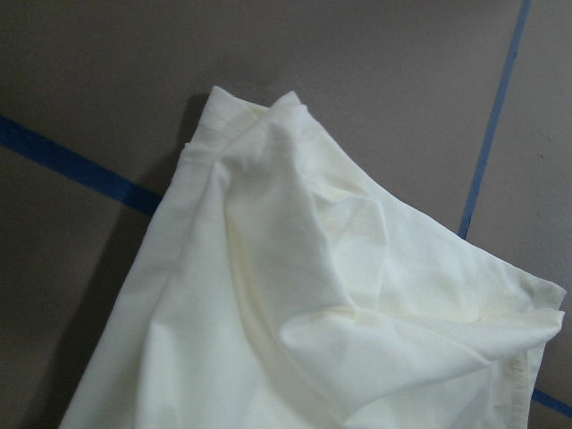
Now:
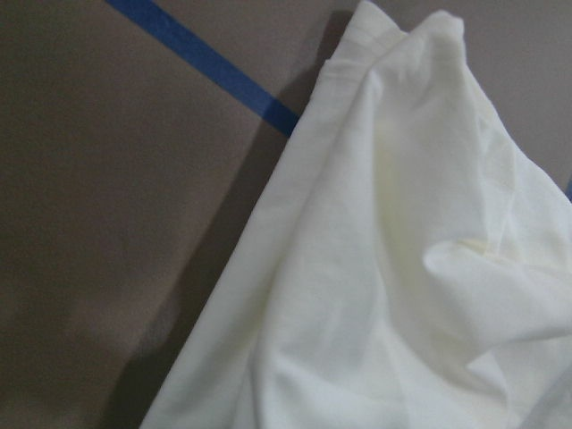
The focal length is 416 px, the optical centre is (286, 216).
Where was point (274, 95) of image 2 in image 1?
[135, 181]
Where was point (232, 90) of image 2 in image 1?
[88, 182]
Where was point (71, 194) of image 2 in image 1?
out of view
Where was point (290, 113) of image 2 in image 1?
[154, 195]
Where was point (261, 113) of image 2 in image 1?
[121, 200]
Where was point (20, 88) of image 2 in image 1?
out of view
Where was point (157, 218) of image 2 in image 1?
[16, 314]
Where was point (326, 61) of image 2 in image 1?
[186, 144]
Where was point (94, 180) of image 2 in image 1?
out of view
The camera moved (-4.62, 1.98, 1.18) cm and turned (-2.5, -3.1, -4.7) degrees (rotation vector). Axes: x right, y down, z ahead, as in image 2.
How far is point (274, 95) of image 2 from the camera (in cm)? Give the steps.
Same point in image 1: (135, 181)
Lens distortion: small
Corrected for the turn = (135, 181) rotated by (2.5, 3.1, 4.7) degrees = (163, 152)
Shift in x = 163 - 274 = -111 px
Pixels from centre = 163 - 286 = -123 px
Depth = (focal length · move right - pixels from centre · move ahead) / shift = (416 · (-4.62) - (-123) · 1.18) / (-111) = (-1921.92 - (-145.14)) / (-111) = -1776.78 / (-111) = 16.0 cm
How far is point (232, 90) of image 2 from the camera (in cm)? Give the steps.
Same point in image 1: (88, 182)
Lens distortion: small
Corrected for the turn = (88, 182) rotated by (2.5, 3.1, 4.7) degrees = (118, 150)
Shift in x = 118 - 232 = -114 px
Pixels from centre = 118 - 286 = -168 px
Depth = (focal length · move right - pixels from centre · move ahead) / shift = (416 · (-4.62) - (-168) · 1.18) / (-114) = (-1921.92 - (-198.24)) / (-114) = -1723.68 / (-114) = 15.1 cm
